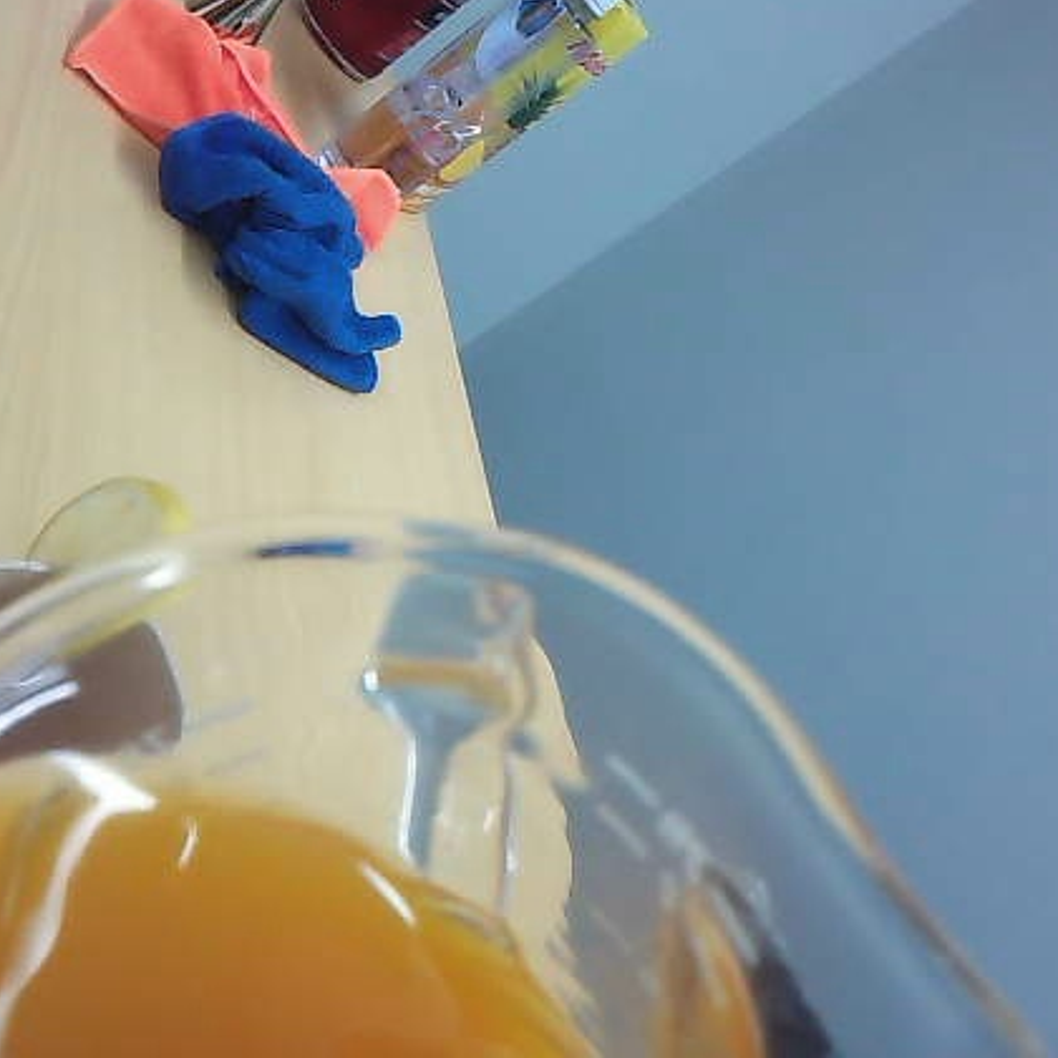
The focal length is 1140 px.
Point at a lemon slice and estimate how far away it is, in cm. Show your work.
Pixel: (122, 515)
Opposite edges: (30, 545), (178, 494)
Size in pixels = √((178 − 30)² + (545 − 494)²) = 157 px
True size ≈ 4.3 cm
Depth = focal length × true size / size in pixels = 1140 × 4.3 / 157 = 31.2 cm
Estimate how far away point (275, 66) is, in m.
0.840
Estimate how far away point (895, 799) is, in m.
1.566
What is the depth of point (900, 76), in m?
2.173
